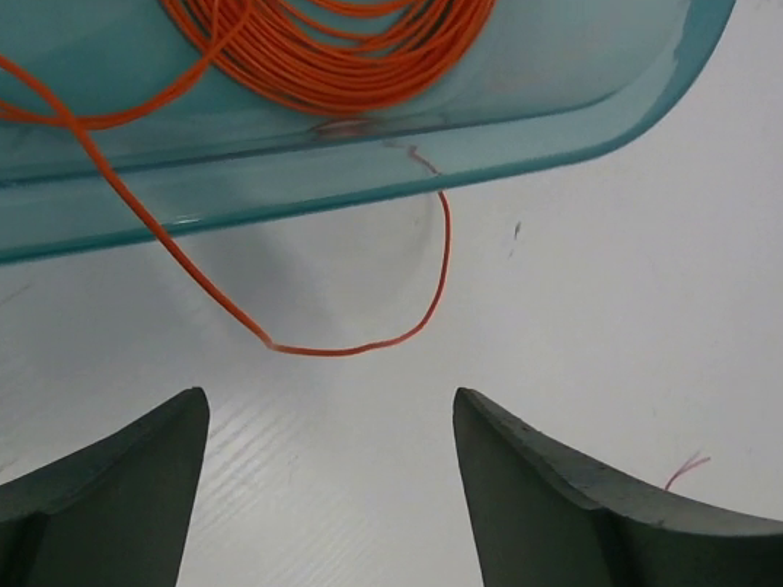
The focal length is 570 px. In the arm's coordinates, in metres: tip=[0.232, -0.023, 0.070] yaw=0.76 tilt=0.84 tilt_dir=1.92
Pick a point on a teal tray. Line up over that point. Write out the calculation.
Teal tray: at (578, 64)
Spot straight below the gripper: (257, 361)
Error right in the picture ≈ 0.147 m
Error up in the picture ≈ 0.121 m
Picture right, in the arm's axes = (cos(yaw), sin(yaw)) = (cos(0.76), sin(0.76)) = (0.725, 0.689)
Picture up, in the arm's axes = (-sin(yaw), cos(yaw)) = (-0.689, 0.725)
Move = error right × picture right + error up × picture up = 0.147 × (0.725, 0.689) + 0.121 × (-0.689, 0.725) = (0.023, 0.189) m
Target = tip + move = (0.232, -0.023) + (0.023, 0.189) = (0.255, 0.166) m
Distance to move = √(0.023² + 0.189²) = 0.190 m
Already lined up (within 0.02 m)? 0.190 ≥ 0.02, so no
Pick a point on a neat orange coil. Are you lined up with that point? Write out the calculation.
Neat orange coil: at (312, 66)
Spot straight below the gripper: (257, 361)
Error right in the picture ≈ 0.017 m
Error up in the picture ≈ 0.101 m
Picture right, in the arm's axes = (cos(yaw), sin(yaw)) = (cos(0.76), sin(0.76)) = (0.725, 0.689)
Picture up, in the arm's axes = (-sin(yaw), cos(yaw)) = (-0.689, 0.725)
Move = error right × picture right + error up × picture up = 0.017 × (0.725, 0.689) + 0.101 × (-0.689, 0.725) = (-0.057, 0.085) m
Target = tip + move = (0.232, -0.023) + (-0.057, 0.085) = (0.175, 0.062) m
Distance to move = √((-0.057)² + 0.085²) = 0.102 m
Lined up (within 0.02 m)? 0.102 ≥ 0.02, so no
